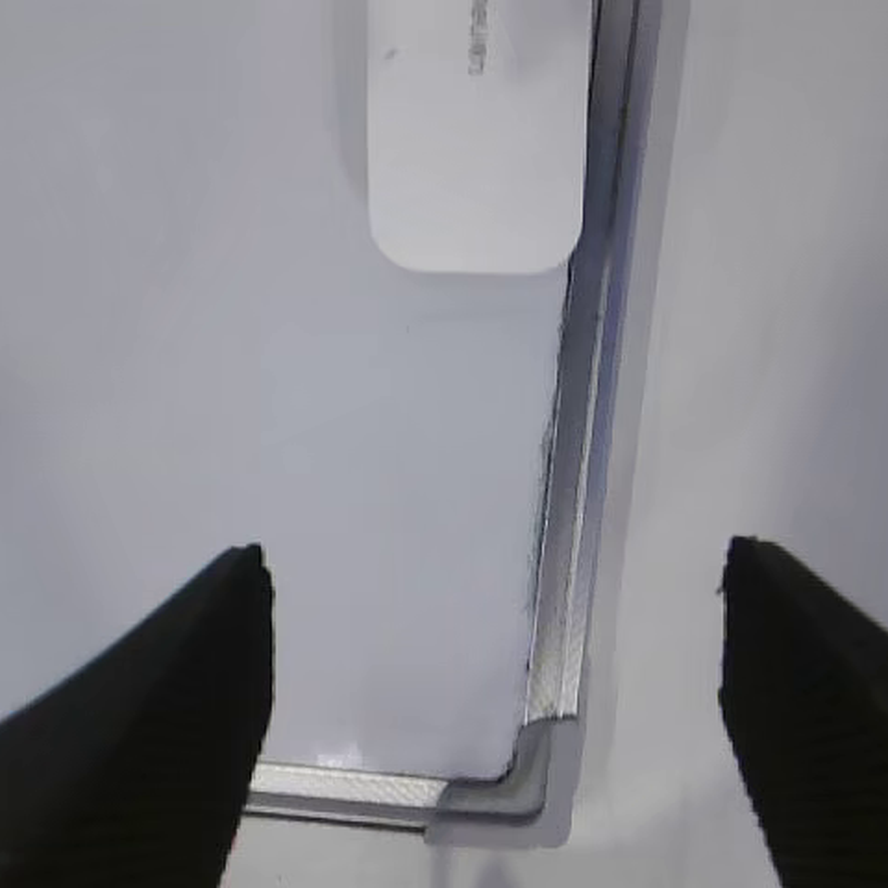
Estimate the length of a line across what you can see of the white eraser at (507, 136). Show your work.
Physical size ≈ 6.4 cm
Edge pixels: (369, 136), (585, 136)
Apparent size = 585 − 369 = 216 px
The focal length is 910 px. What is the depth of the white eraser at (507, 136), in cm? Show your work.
Depth = focal length × physical size ÷ apparent size = 910 × 6.4 ÷ 216 = 27.0 cm
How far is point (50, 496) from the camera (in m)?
0.31
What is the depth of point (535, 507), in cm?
30.8
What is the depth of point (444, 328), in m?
0.30
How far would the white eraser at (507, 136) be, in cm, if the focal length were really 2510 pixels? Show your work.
Depth = focal length × physical size ÷ apparent size = 2510 × 6.4 ÷ 216 = 74.4 cm
